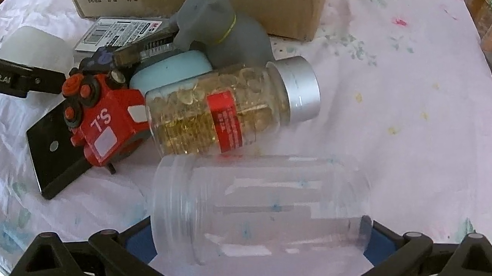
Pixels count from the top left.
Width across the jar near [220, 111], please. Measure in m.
0.043 m.

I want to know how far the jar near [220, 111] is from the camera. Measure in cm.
13.6 cm.

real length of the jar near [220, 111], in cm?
9.1 cm.

